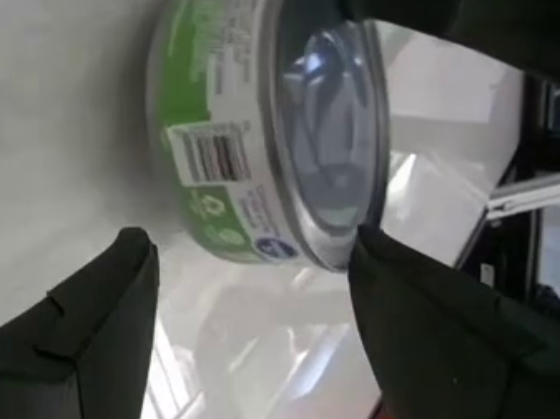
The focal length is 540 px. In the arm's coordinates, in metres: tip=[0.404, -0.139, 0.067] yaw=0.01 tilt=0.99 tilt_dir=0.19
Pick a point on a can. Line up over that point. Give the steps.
Can: pixel (266, 107)
Where the gripper would land: (97, 220)
Offset right in the picture ≈ 0.011 m
Offset up in the picture ≈ 0.029 m
Picture right, in the arm's axes = (cos(yaw), sin(yaw)) = (cos(0.01), sin(0.01)) = (1.000, 0.010)
Picture up, in the arm's axes = (-sin(yaw), cos(yaw)) = (-0.010, 1.000)
Move = offset right × picture right + offset up × picture up = 0.011 × (1.000, 0.010) + 0.029 × (-0.010, 1.000) = (0.011, 0.029) m
Target = tip + move = (0.404, -0.139) + (0.011, 0.029) = (0.415, -0.110) m
Distance to move = √(0.011² + 0.029²) = 0.031 m
Already lined up (within 0.02 m)? 0.031 ≥ 0.02, so no
